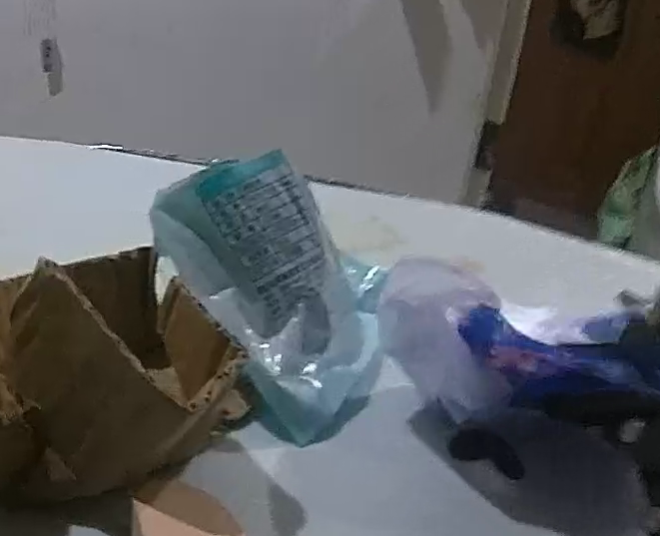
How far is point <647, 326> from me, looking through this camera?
20.6 centimeters.

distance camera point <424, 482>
Maybe 22.2 centimeters.

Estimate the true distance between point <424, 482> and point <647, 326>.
Approximately 8.4 centimeters.

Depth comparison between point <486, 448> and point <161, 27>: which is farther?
The more distant is point <161, 27>.

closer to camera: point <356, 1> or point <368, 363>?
Closer: point <368, 363>

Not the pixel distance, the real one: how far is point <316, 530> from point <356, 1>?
It comes to 82.9 centimeters.

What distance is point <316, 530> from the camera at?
19.5 centimeters or so.

